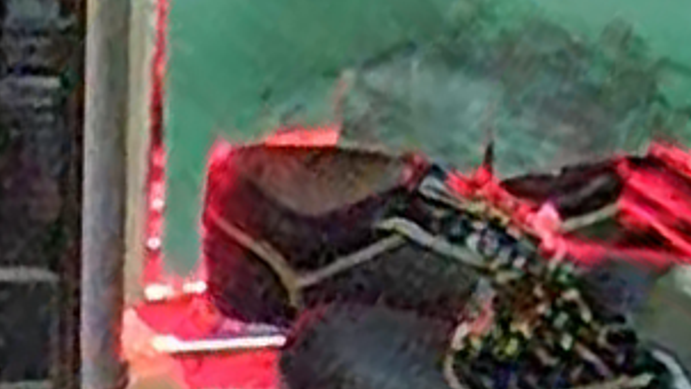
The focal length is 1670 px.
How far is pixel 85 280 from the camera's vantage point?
66.9 centimetres

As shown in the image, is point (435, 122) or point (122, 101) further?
point (435, 122)

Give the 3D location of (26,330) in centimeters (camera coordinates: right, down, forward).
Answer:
(-11.9, 5.1, 62.3)

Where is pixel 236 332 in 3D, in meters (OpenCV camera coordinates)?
(-0.059, 0.075, 0.902)

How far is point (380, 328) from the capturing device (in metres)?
0.792

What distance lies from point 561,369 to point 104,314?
19.3cm

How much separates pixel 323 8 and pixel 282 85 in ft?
0.148

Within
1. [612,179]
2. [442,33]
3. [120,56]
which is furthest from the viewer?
[612,179]

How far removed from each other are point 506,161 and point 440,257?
0.204 feet

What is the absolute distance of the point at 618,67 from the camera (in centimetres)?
87.4

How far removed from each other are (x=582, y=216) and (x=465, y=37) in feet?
0.625

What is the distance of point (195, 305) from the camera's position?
2.999 feet

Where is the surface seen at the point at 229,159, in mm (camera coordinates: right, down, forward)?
(-60, -18, 867)

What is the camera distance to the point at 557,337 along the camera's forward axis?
71.0 cm

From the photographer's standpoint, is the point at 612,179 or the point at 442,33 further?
the point at 612,179

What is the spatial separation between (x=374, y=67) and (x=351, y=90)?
0.021 metres

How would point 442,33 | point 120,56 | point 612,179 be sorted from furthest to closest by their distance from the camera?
1. point 612,179
2. point 442,33
3. point 120,56

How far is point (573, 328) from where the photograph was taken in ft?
2.312

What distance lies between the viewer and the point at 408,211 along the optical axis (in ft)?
2.855

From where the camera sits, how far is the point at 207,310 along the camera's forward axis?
0.909 meters

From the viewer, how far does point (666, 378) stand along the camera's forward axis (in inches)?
27.22

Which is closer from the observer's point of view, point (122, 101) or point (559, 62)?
point (122, 101)

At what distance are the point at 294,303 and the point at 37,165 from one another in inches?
11.43
